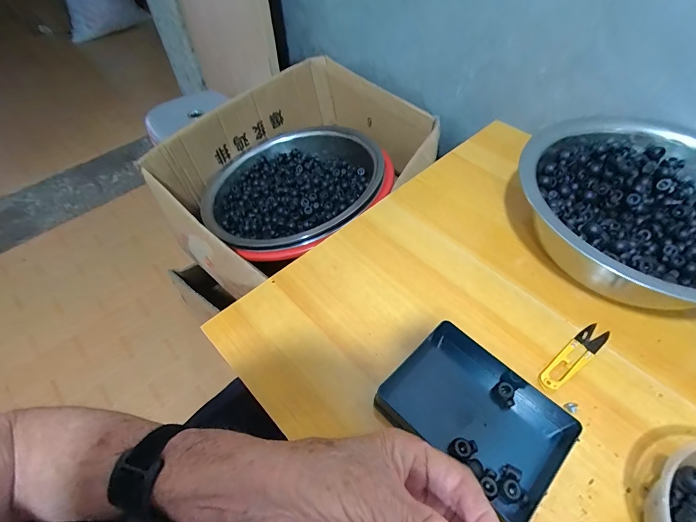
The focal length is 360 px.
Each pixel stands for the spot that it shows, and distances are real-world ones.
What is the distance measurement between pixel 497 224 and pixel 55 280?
3.866 feet

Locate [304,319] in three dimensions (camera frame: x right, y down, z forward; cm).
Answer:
(-4.8, 6.5, 40.7)

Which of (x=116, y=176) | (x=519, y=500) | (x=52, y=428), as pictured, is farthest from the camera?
(x=116, y=176)

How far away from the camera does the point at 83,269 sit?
1.06 m

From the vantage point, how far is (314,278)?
43.9 cm

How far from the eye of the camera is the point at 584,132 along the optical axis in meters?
0.46

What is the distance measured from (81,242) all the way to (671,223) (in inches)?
54.19

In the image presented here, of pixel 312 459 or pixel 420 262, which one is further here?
pixel 420 262

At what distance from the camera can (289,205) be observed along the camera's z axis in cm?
63.0

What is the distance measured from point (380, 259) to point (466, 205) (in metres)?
0.15

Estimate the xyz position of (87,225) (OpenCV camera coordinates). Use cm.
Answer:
(-80.6, -11.0, 113.0)

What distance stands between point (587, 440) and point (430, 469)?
0.684 feet

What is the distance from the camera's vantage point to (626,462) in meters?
0.32

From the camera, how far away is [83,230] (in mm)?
1124

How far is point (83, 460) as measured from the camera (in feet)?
0.79

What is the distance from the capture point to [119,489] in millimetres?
231

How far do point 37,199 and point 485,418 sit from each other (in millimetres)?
1493

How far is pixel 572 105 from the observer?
1.773 feet

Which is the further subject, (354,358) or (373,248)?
(373,248)

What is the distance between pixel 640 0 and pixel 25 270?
145.4 cm

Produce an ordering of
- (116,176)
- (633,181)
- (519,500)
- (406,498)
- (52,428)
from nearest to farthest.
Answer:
(406,498)
(52,428)
(519,500)
(633,181)
(116,176)

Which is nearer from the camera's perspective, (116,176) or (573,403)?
(573,403)

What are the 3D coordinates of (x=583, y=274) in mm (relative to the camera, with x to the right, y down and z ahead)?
(295, 16, 456)
